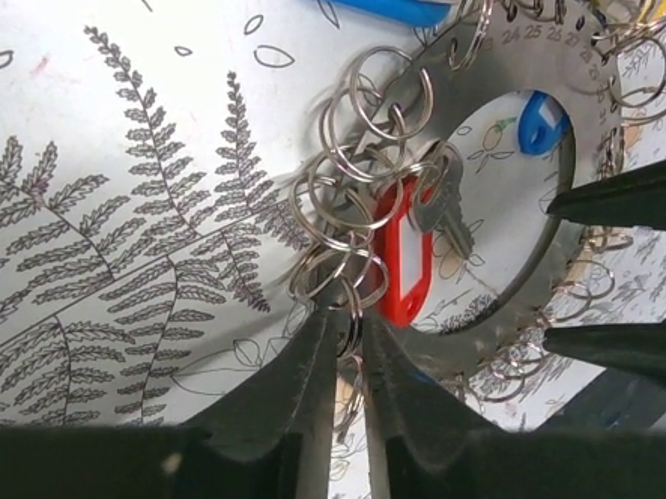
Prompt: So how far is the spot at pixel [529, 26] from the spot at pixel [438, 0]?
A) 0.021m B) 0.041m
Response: B

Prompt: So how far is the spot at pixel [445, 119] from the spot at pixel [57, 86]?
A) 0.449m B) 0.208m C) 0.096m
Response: C

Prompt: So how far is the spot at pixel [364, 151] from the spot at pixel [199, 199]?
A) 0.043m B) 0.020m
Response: A

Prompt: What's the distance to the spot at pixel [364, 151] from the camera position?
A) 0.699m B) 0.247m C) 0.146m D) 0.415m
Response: C

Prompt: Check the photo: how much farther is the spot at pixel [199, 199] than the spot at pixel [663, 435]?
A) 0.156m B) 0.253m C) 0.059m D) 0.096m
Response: D

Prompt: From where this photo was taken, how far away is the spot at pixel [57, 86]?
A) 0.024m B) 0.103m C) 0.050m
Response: B

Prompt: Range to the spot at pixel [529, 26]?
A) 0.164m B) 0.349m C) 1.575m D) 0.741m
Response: A

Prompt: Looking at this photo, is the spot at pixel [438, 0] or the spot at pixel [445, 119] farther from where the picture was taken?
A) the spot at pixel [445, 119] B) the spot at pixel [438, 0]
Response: A

